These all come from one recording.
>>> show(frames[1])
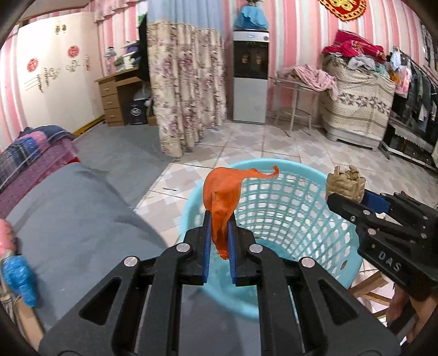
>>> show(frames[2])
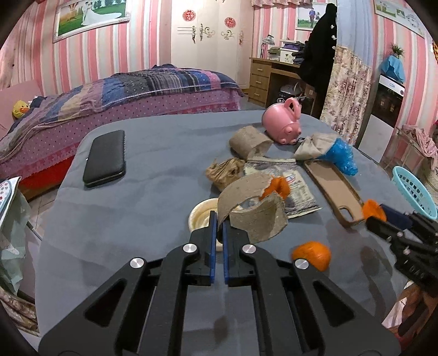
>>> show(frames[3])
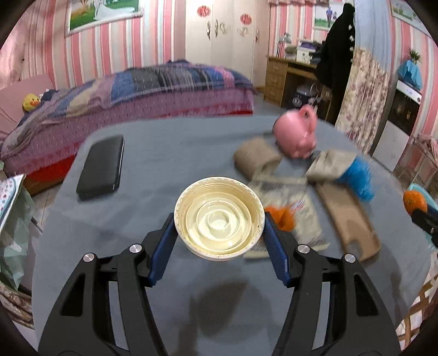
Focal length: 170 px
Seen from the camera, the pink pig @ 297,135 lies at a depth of 10.7 inches.
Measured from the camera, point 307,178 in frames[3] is 9.9 inches away.
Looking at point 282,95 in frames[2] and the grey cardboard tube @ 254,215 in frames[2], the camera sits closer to the grey cardboard tube @ 254,215 in frames[2].
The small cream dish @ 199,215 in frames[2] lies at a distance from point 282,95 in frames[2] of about 94.2 inches.
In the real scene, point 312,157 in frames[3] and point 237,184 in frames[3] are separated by 10.2 inches, point to point.
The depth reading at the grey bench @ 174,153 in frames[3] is 11.5 inches.
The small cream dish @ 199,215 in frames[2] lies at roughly 7.1 inches from the camera.
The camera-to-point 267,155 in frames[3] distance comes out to 9.4 inches.
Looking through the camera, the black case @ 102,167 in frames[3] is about 9.3 inches away.
